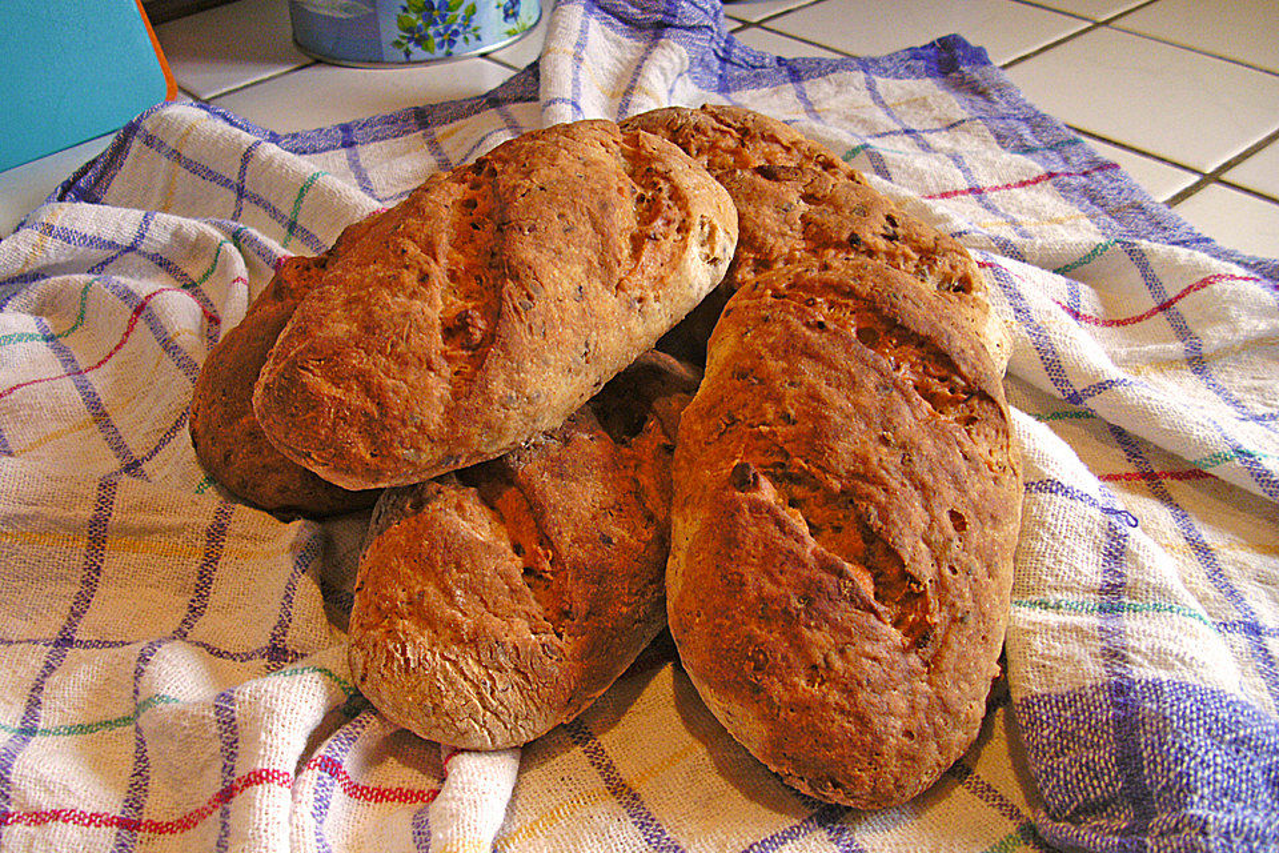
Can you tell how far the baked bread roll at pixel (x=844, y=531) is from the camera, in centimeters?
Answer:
Close to 45.3 cm.
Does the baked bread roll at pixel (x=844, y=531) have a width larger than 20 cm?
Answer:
no
